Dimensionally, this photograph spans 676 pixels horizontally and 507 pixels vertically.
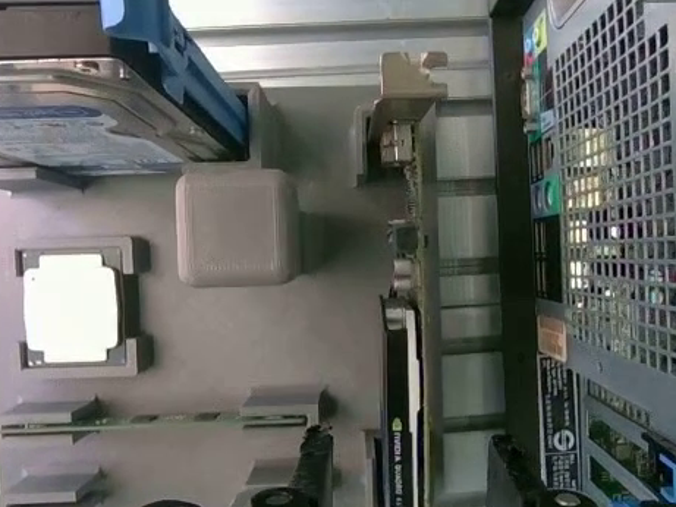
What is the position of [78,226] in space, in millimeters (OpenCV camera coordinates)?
(-124, -13, 288)

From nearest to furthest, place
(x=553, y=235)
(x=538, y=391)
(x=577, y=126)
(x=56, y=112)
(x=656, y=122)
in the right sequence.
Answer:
(x=656, y=122), (x=56, y=112), (x=577, y=126), (x=553, y=235), (x=538, y=391)

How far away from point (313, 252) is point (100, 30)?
0.161 metres

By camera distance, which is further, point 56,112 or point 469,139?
point 469,139

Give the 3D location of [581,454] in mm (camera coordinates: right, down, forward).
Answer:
(117, 97, 265)

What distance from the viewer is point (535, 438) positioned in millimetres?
268

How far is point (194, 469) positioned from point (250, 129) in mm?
165

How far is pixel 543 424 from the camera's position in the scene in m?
0.267

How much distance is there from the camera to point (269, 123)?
0.264 m

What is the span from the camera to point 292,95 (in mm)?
285

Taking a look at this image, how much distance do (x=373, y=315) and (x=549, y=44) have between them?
14.5cm

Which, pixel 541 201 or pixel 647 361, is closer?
pixel 647 361

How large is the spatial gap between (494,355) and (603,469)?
7.3cm

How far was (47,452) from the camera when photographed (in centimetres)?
28.8

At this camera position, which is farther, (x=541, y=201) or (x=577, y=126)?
(x=541, y=201)

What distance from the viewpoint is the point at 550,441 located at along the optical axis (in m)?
0.266

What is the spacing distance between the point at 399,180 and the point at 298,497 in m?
0.199

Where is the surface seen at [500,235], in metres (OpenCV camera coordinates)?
(0.077, -0.009, 0.270)

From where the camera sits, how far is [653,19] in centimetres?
14.9

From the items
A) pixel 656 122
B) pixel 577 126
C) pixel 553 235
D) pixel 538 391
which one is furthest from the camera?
pixel 538 391

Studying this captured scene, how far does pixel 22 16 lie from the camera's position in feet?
0.454

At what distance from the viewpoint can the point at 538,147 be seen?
25.3cm

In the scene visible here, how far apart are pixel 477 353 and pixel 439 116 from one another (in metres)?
0.121
